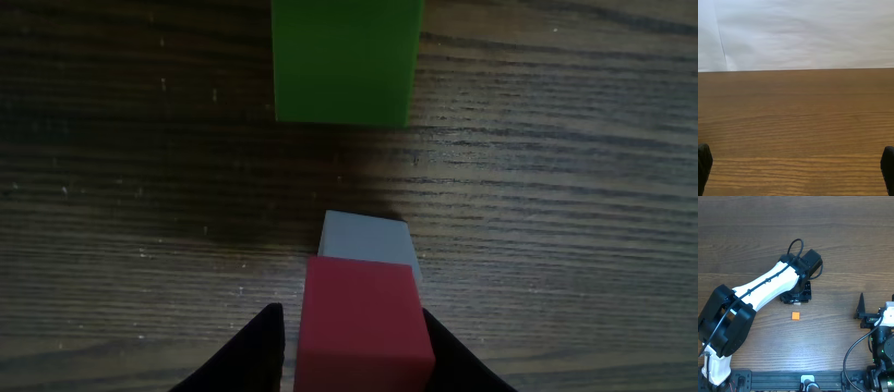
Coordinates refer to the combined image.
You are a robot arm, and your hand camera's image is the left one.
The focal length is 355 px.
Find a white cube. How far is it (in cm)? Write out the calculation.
Position in the image: (369, 240)
Endpoints: (322, 226), (415, 254)
Size in the image = √((415 − 322)² + (254 − 226)²) = 97 px
Real size ≈ 2.7 cm
Depth = focal length × real size ÷ size in the image = 355 × 2.7 ÷ 97 = 9.9 cm
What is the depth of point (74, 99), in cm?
9.2
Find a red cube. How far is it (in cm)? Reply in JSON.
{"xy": [360, 331], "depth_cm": 6.8}
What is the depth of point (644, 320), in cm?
13.5
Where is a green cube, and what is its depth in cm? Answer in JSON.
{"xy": [346, 59], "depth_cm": 6.2}
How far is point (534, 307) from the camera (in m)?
0.13
